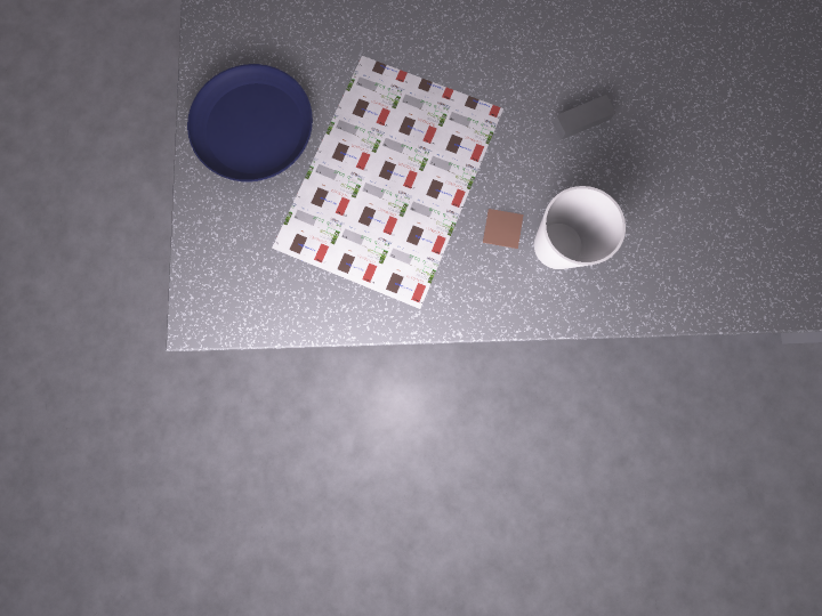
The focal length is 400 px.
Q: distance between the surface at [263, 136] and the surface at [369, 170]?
~15 cm

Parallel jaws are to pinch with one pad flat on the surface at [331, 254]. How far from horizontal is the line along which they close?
~90 deg

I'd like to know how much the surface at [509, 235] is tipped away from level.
~0 deg

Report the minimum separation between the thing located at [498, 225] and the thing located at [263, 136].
~25 cm

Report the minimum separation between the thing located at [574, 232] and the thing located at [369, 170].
~10 cm

